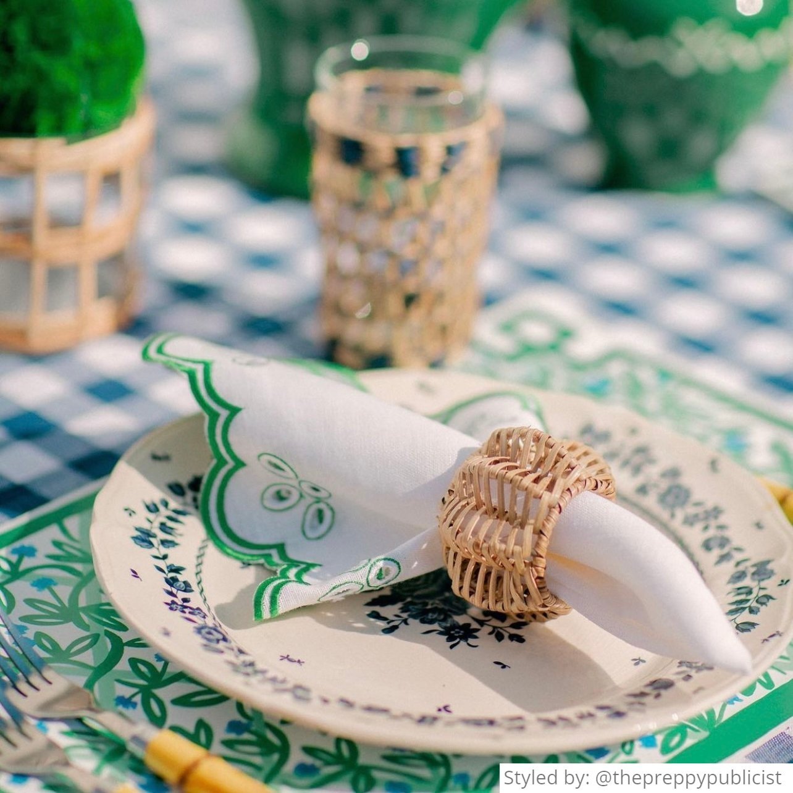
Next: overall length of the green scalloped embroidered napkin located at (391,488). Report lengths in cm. approximately 24.7 centimeters
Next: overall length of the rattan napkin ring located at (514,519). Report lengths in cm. approximately 6.4 centimeters
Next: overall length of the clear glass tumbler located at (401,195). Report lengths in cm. approximately 15.6 centimeters
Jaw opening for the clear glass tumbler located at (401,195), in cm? approximately 8.4 centimeters
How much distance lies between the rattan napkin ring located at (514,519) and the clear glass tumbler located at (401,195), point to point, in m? approximately 0.254 meters
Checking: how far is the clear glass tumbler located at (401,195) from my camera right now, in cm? approximately 81.0 centimeters
